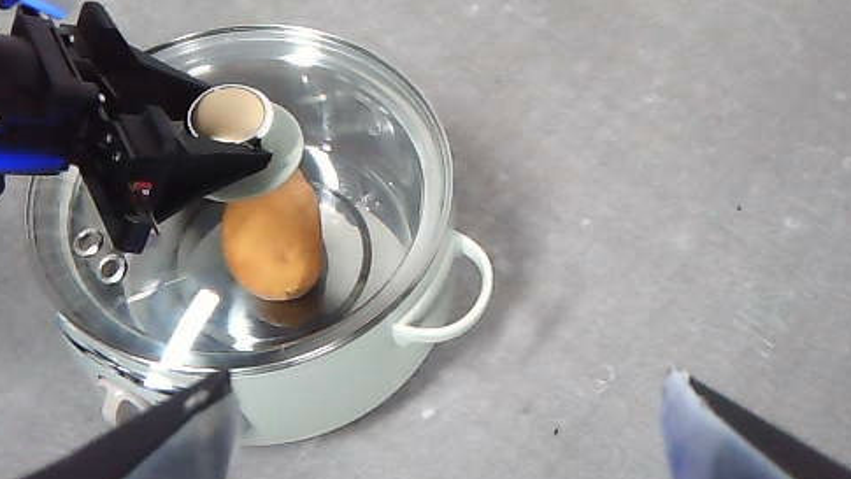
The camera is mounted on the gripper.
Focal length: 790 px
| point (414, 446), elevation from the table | 0 mm |
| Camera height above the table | 516 mm |
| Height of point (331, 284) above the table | 46 mm |
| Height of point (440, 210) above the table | 133 mm |
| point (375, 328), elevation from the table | 128 mm |
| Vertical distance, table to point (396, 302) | 131 mm |
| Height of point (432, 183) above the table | 126 mm |
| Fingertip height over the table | 388 mm |
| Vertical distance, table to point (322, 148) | 85 mm |
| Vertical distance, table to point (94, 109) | 226 mm |
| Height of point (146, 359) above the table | 135 mm |
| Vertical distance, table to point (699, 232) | 0 mm |
